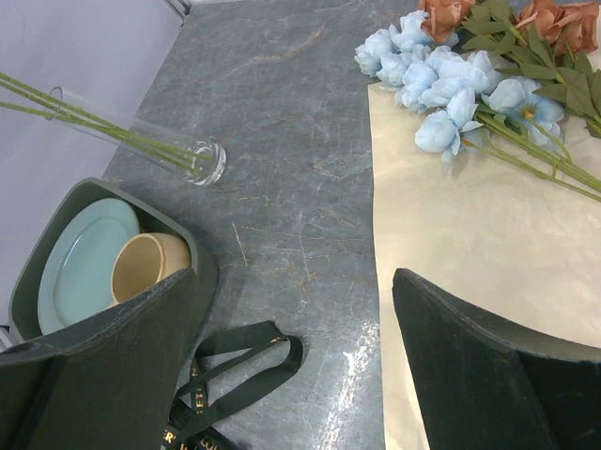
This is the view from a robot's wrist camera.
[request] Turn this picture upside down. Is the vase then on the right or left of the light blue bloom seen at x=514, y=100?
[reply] Right
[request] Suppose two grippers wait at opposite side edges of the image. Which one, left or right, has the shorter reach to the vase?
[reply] Left
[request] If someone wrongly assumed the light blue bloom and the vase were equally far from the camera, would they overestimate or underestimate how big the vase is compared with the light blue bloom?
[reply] Underestimate
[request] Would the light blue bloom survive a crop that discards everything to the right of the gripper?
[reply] No
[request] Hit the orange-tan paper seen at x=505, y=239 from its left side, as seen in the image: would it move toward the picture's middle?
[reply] No
